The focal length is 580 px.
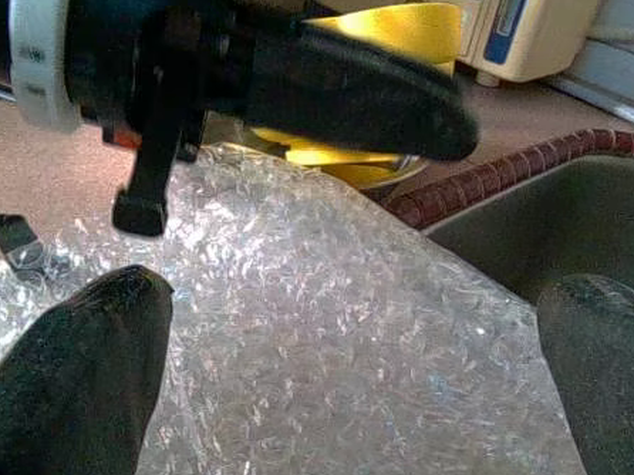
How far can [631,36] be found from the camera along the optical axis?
49.4 centimetres

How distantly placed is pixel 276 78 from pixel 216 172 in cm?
5.5

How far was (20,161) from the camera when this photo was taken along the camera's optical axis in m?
0.27

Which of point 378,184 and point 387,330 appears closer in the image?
point 387,330

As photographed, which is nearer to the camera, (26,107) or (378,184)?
(26,107)

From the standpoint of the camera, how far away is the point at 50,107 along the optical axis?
14.6 cm

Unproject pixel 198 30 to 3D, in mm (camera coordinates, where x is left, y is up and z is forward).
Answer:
(30, 53, 147)

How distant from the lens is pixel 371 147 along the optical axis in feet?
0.57

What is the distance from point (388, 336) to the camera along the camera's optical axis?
0.16 m

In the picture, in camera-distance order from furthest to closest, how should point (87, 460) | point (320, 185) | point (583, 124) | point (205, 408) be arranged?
point (583, 124) → point (320, 185) → point (205, 408) → point (87, 460)

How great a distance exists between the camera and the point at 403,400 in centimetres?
14.1

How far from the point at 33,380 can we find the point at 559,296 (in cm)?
7.9

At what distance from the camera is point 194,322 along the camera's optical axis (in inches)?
6.18

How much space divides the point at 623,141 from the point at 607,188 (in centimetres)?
3.7

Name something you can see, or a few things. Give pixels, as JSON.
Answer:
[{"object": "small clip", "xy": [13, 239]}]

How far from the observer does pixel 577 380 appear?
86mm

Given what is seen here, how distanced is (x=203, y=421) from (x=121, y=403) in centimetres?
5.9

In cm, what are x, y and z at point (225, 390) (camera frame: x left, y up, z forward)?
(2.3, -3.8, 13.9)
